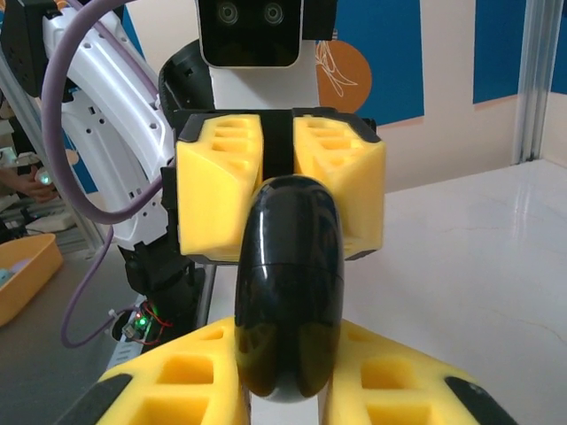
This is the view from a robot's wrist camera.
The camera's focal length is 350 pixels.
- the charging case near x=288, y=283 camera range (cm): 6.2
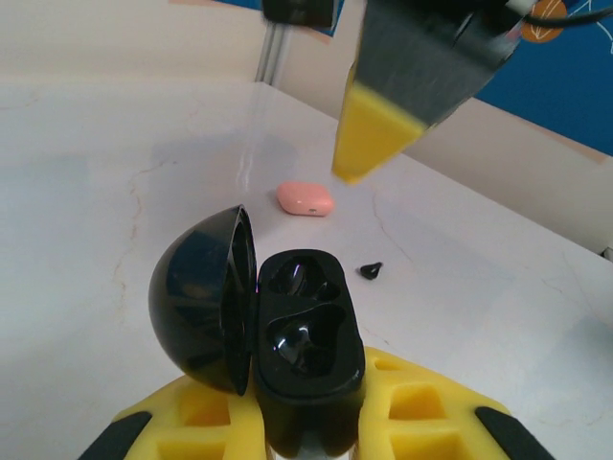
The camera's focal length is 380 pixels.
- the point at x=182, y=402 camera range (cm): 6.7
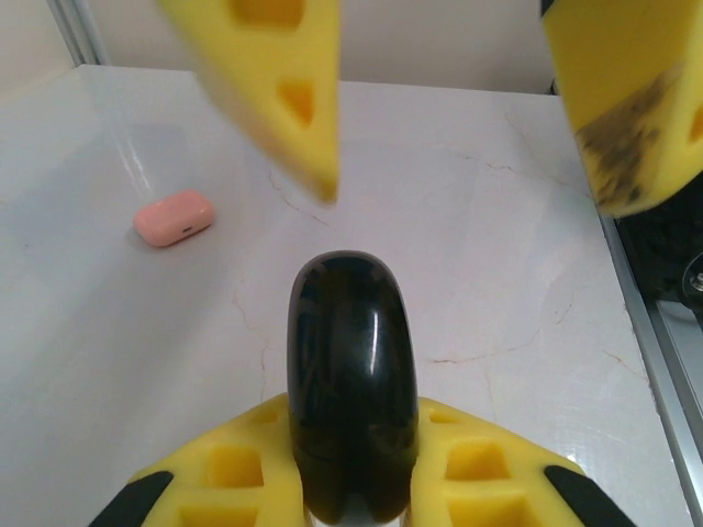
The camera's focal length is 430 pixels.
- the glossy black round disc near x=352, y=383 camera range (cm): 6.0
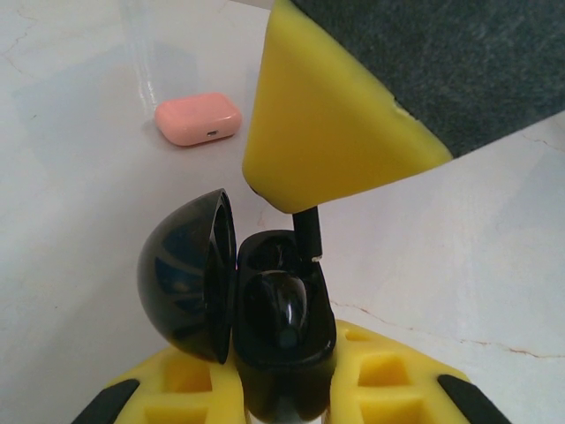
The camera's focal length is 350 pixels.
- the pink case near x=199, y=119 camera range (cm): 24.4
